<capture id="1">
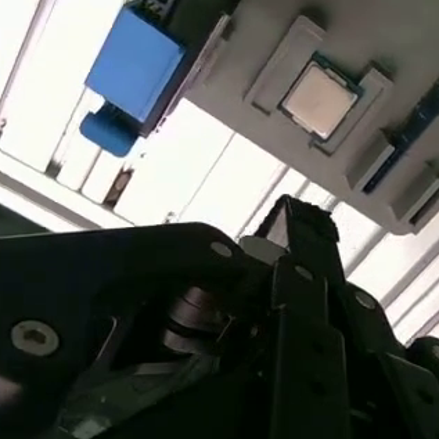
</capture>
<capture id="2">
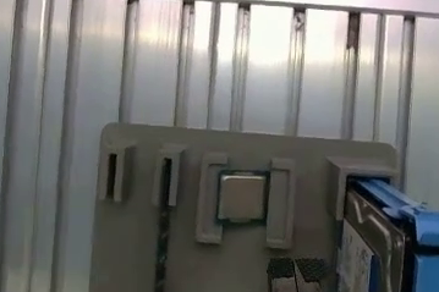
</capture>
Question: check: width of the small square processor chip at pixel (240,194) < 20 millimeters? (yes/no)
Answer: no

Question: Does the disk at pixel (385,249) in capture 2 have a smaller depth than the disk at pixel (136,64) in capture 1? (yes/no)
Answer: no

